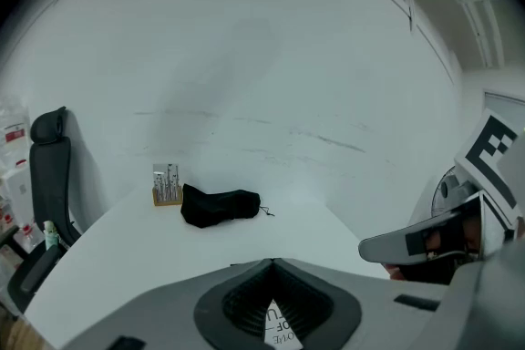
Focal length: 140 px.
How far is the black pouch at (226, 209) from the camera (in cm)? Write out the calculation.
Real size ≈ 26.4 cm
Edges: (181, 205), (258, 212)
Apparent size = √((258 - 181)² + (212 - 205)²) = 77 px
Distance = focal length × real size / apparent size = 140 × 26.4 / 77 = 48.0 cm
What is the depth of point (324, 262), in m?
0.341
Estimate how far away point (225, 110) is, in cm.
43.9
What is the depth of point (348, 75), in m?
0.441
